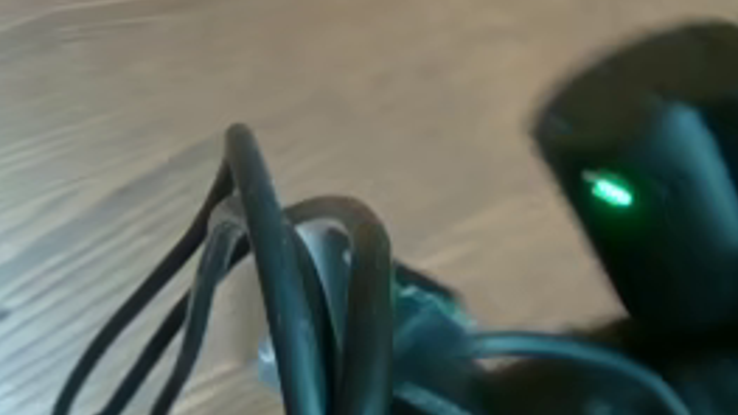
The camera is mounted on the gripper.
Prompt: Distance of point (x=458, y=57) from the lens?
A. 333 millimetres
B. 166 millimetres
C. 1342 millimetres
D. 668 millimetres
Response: D

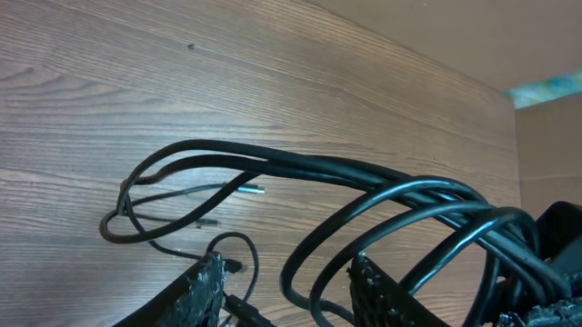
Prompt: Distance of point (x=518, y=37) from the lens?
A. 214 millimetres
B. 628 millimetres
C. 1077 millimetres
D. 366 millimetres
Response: B

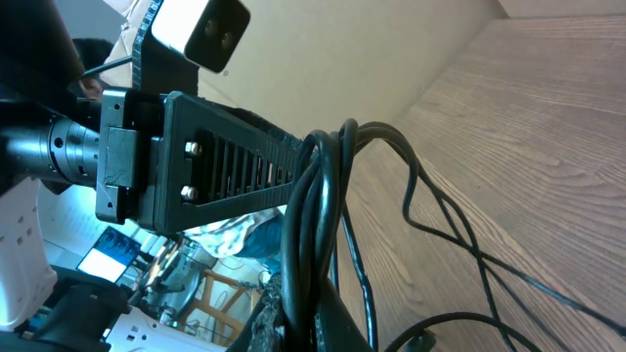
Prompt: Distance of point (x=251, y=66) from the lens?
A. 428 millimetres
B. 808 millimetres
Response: B

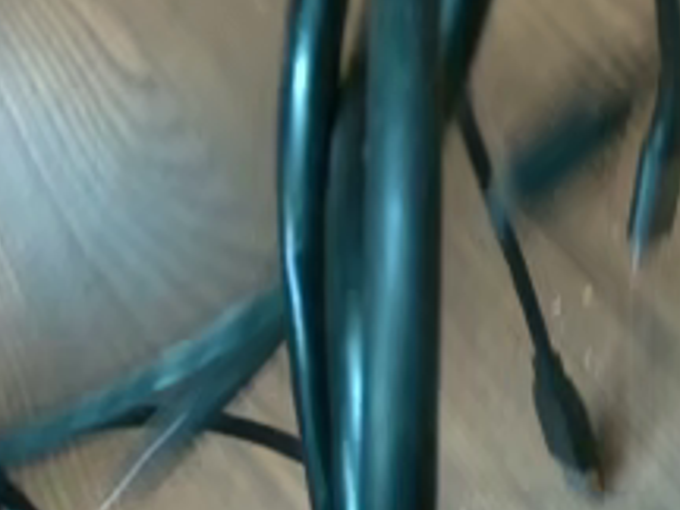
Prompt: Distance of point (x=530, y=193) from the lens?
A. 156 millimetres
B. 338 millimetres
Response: B

